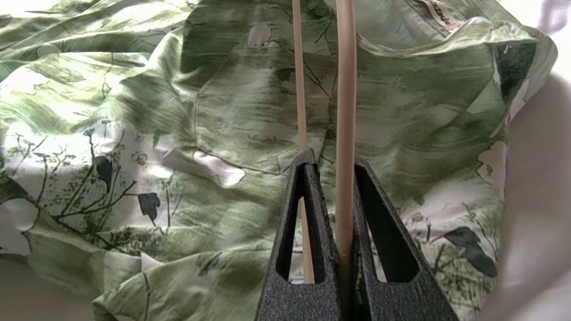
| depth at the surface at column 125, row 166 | 28.4 centimetres. |
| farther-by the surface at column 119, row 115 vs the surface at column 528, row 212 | 5.9 centimetres. |
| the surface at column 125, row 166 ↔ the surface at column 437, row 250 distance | 21.8 centimetres. |
